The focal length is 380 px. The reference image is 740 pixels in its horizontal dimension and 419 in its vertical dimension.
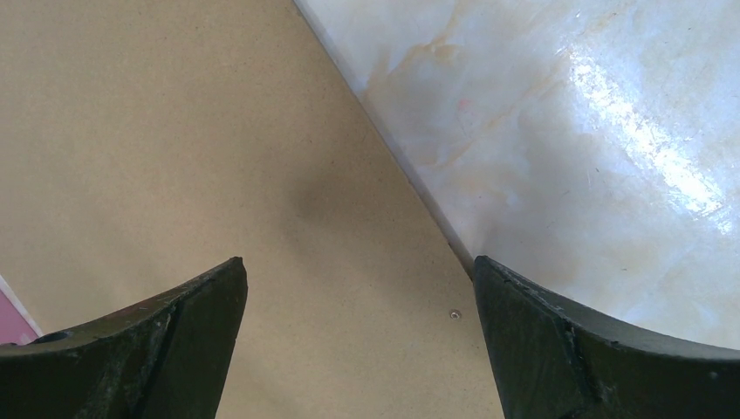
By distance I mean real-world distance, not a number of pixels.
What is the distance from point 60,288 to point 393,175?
26.0 cm

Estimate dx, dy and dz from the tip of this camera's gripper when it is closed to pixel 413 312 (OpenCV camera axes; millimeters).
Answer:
(23, 24, 19)

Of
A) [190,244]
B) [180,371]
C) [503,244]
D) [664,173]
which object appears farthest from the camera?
[190,244]

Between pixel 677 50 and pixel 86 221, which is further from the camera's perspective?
pixel 86 221

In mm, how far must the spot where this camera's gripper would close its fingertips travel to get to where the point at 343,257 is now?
26

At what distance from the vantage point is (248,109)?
16.9cm

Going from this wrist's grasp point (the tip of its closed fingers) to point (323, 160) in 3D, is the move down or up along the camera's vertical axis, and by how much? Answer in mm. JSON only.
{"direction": "up", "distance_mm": 43}

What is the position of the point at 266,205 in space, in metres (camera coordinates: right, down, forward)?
(-0.050, -0.003, 0.180)

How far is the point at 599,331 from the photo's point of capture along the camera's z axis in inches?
3.06

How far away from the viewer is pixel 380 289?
0.171 meters

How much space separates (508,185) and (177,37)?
0.160 metres

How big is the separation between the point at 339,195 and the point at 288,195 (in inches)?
1.02

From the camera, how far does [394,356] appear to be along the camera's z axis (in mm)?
178

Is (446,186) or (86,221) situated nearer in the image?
(446,186)

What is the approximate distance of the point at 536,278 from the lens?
0.145 m

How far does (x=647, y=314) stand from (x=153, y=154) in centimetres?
23.3

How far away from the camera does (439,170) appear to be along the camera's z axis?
147mm

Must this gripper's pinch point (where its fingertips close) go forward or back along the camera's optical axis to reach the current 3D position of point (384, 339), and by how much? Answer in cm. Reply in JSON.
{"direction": "forward", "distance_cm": 2.9}

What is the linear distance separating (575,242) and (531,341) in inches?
2.19

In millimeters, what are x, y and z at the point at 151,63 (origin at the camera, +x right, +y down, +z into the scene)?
(-106, -72, 181)

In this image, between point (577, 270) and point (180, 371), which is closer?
point (180, 371)

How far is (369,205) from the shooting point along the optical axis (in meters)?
0.161

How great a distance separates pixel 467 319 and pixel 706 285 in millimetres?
83

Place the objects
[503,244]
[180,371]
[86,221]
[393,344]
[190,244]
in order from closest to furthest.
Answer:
[180,371]
[503,244]
[393,344]
[190,244]
[86,221]

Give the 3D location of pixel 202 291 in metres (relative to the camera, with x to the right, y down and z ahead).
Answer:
(-0.048, 0.023, 0.107)

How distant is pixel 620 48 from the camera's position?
0.116 meters

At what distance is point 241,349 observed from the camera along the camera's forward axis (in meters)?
0.214
